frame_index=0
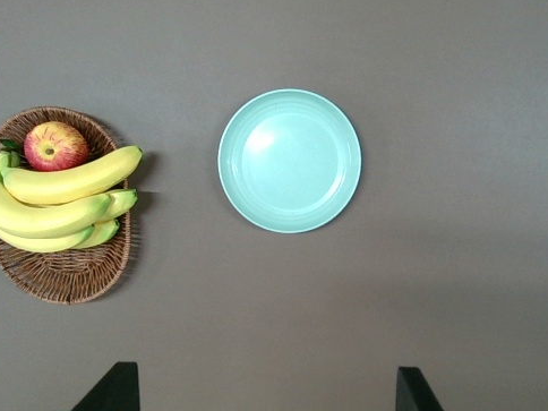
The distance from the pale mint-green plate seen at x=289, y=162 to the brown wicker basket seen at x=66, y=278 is 0.375 metres.
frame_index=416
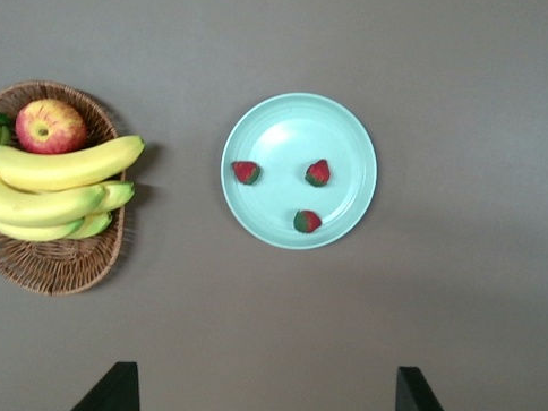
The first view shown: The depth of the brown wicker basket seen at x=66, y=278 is 0.665 metres.
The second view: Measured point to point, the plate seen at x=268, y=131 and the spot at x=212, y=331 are 0.294 metres apart.
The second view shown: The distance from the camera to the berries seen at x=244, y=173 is 0.567 metres.
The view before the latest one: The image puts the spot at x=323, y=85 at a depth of 0.624 metres.
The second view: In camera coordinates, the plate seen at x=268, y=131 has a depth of 0.579 metres.
